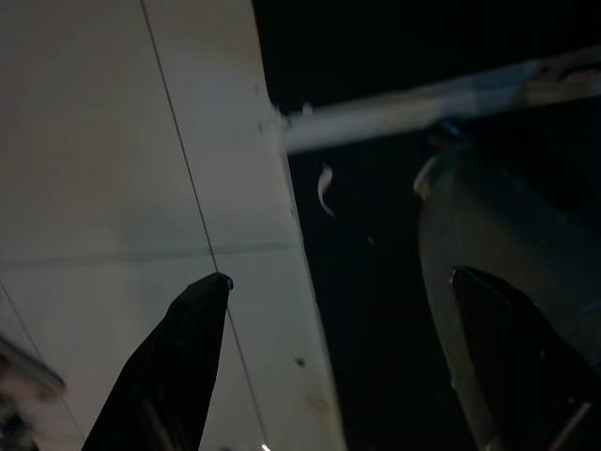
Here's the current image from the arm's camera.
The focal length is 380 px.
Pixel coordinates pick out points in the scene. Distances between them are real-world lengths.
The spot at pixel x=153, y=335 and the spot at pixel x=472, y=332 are 75 millimeters apart.
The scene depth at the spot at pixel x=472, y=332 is 95 millimeters.
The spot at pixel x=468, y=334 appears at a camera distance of 98 millimeters.
